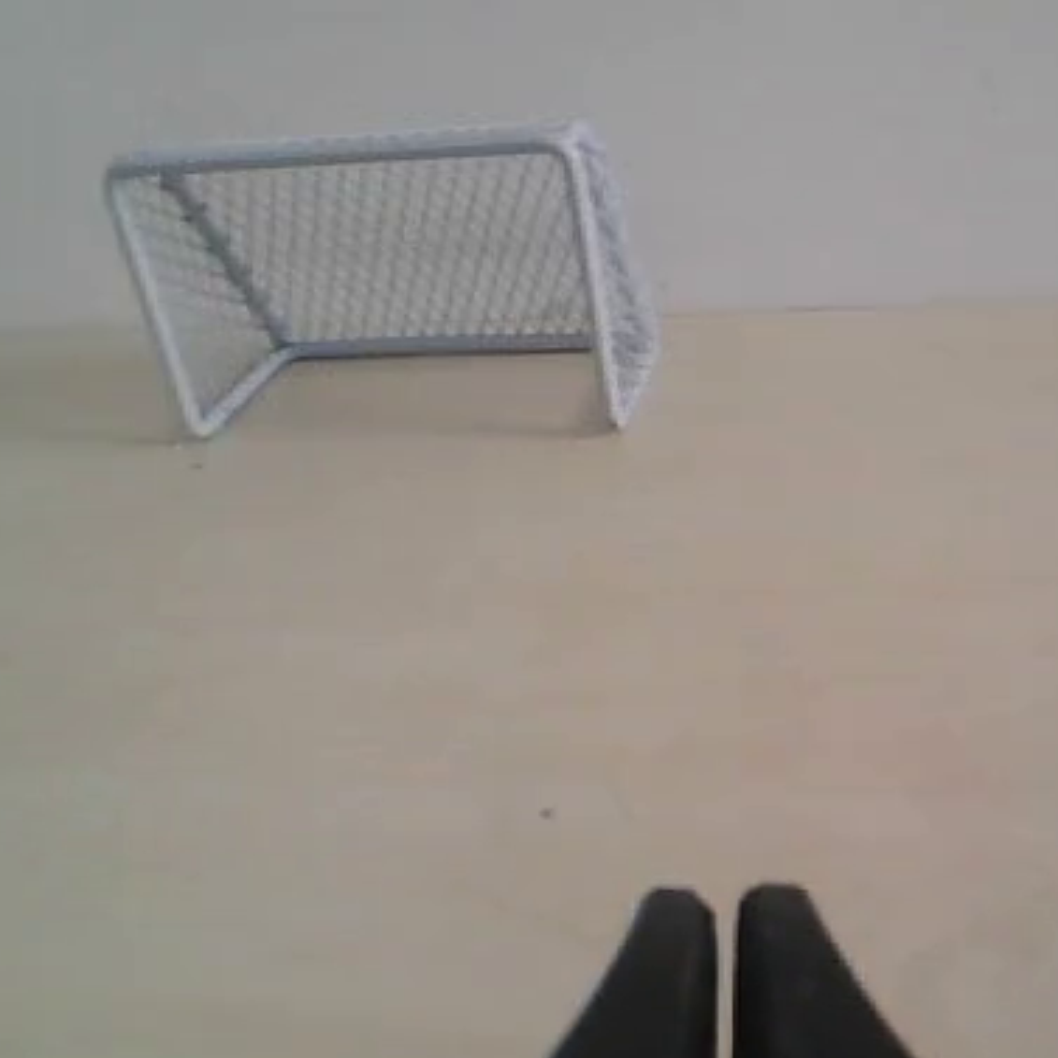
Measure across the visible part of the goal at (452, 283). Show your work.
Actual span ≈ 21.2 cm
Opposite edges: (138, 299), (637, 274)
Span in the image = √((637 − 138)² + (299 − 274)²) = 500 px
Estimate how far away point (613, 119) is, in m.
0.639
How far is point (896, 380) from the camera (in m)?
0.610
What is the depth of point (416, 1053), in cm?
33.5
